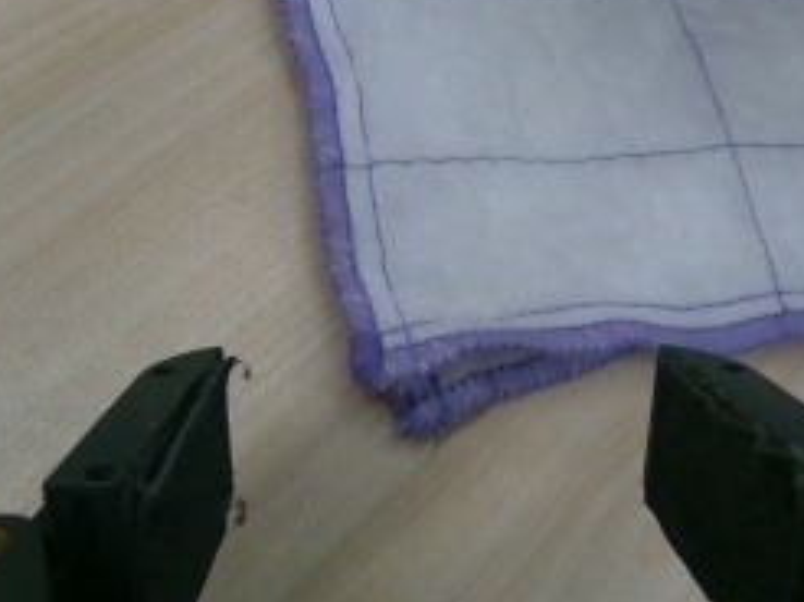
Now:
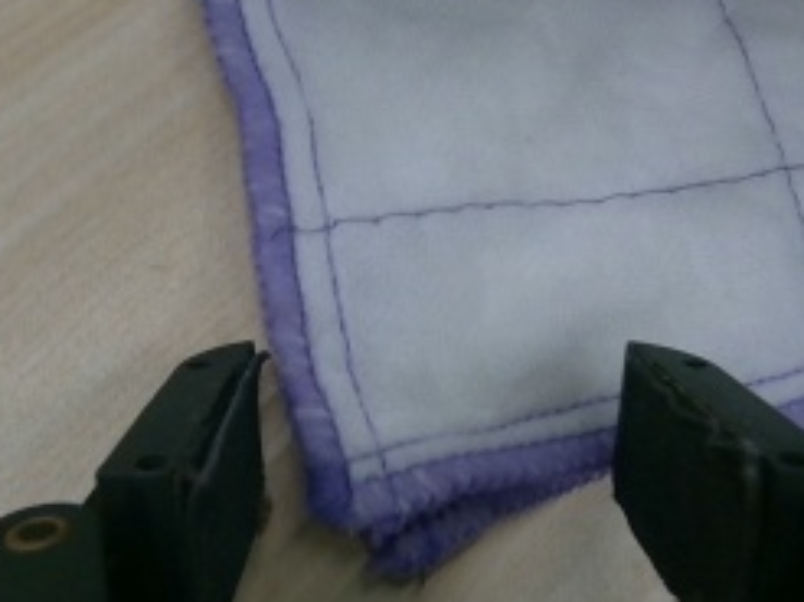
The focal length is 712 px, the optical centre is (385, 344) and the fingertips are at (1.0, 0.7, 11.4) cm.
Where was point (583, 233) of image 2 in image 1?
[568, 184]
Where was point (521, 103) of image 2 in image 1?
[521, 84]
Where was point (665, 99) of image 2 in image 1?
[634, 88]
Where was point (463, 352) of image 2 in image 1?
[472, 261]
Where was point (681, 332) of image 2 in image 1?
[646, 261]
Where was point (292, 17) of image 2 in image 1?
[347, 12]
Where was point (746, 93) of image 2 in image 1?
[701, 87]
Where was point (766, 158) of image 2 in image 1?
[715, 137]
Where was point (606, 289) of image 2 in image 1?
[586, 225]
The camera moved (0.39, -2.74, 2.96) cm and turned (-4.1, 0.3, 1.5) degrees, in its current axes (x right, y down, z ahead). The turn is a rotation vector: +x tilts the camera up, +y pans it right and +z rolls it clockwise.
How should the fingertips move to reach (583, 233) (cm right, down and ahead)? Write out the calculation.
In image 1: (568, 184)
Lens distortion: small
Without the rotation = (568, 184) rotated by (4.1, -0.3, -1.5) degrees = (563, 125)
Shift in y = 125 - 233 = -108 px
Pixels from centre = 125 - 344 = -219 px
Depth = (focal length * move down - pixels from centre * move ahead) / shift = (712 * (-2.74) - (-219) * 2.96) / (-108) = (-1950.88 - (-648.24)) / (-108) = -1302.64 / (-108) = 12.1 cm
Right of the camera = (x - centre x) * depth / focal length = (583 - 385) * 12.1 / 712 = 3.4 cm
Down from the camera = (y - centre y) * depth / focal length = (233 - 344) * 12.1 / 712 = -1.9 cm
Offset = (right, down, depth) - fingertips = (3.4, -1.9, 12.1) - (1.0, 0.7, 11.4) = (2.4, -2.6, 0.7) cm
Between the fingers? no
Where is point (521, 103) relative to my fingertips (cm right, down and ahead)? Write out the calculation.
In image 1: (521, 84)
Lens distortion: small
Without the rotation = (521, 84) rotated by (4.1, -0.3, -1.5) degrees = (513, 21)
Shift in y = 21 - 103 = -82 px
Pixels from centre = 21 - 344 = -323 px
Depth = (focal length * move down - pixels from centre * move ahead) / shift = (712 * (-2.74) - (-323) * 2.96) / (-82) = (-1950.88 - (-956.08)) / (-82) = -994.8 / (-82) = 12.1 cm
Right of the camera = (x - centre x) * depth / focal length = (521 - 385) * 12.1 / 712 = 2.3 cm
Down from the camera = (y - centre y) * depth / focal length = (103 - 344) * 12.1 / 712 = -4.1 cm
Offset = (right, down, depth) - fingertips = (2.3, -4.1, 12.1) - (1.0, 0.7, 11.4) = (1.3, -4.8, 0.7) cm
Between the fingers? no
